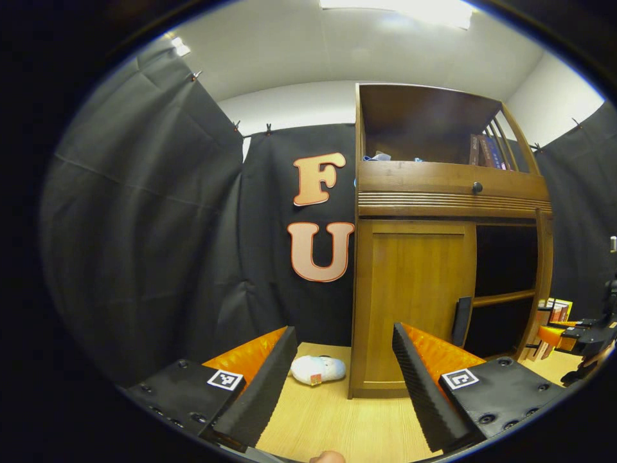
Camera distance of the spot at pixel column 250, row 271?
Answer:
1.024 m.
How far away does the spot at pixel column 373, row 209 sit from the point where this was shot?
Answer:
0.429 m.
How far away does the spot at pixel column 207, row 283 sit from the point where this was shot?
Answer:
0.824 m.
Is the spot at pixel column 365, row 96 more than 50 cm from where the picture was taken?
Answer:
Yes.
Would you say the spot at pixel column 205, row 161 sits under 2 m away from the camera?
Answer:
Yes.
